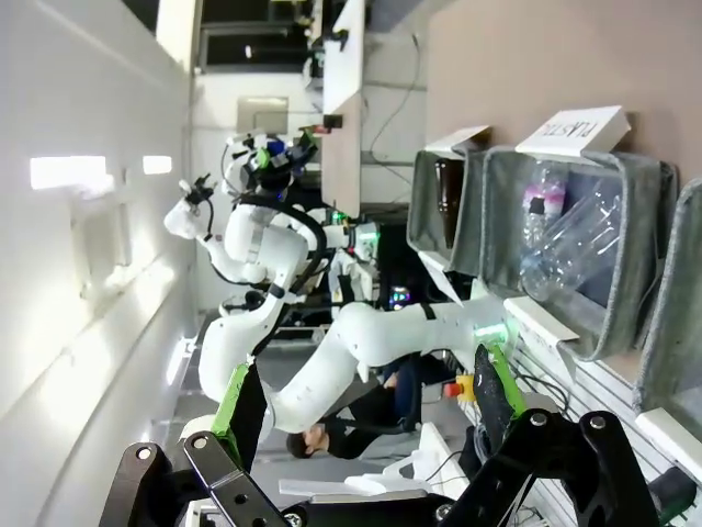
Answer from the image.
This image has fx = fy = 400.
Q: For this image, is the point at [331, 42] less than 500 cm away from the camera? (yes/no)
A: Yes.
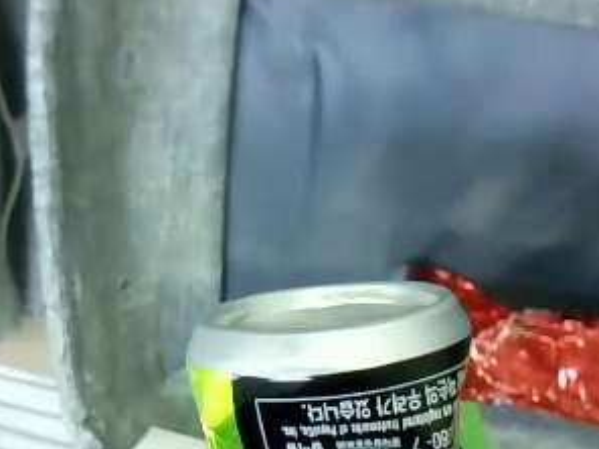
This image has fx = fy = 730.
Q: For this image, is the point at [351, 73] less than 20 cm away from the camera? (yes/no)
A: No.
